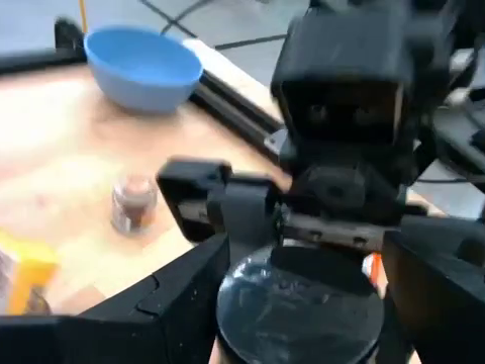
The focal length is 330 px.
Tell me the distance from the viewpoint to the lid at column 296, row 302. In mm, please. Approx. 84 mm.
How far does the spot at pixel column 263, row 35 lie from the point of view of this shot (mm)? Approx. 3507 mm.
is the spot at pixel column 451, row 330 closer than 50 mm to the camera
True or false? False.
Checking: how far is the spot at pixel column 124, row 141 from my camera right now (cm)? Approx. 43.8 cm.
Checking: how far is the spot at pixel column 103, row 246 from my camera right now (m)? Approx. 0.326 m.
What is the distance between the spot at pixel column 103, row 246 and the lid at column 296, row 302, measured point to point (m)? Approx. 0.284 m.
